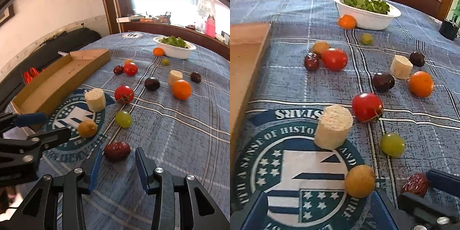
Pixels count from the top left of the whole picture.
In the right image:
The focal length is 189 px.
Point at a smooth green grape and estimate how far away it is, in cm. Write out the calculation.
Location: (392, 144)
Edges: (392, 132), (392, 157)
Size in the image = 157 - 132 = 25 px
Real size ≈ 2.4 cm
Depth = focal length × real size / size in the image = 189 × 2.4 / 25 = 18.1 cm
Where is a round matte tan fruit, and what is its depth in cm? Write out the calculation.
Location: (360, 181)
Edges: (344, 181), (375, 181)
Size in the image = 375 - 344 = 31 px
Real size ≈ 2.5 cm
Depth = focal length × real size / size in the image = 189 × 2.5 / 31 = 15.2 cm
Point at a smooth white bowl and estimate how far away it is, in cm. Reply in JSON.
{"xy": [365, 14], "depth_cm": 28.7}
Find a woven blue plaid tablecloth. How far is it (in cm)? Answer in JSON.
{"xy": [450, 132], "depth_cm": 20.1}
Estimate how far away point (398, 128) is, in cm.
19.7
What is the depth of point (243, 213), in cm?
8.7
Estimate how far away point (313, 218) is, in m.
0.14
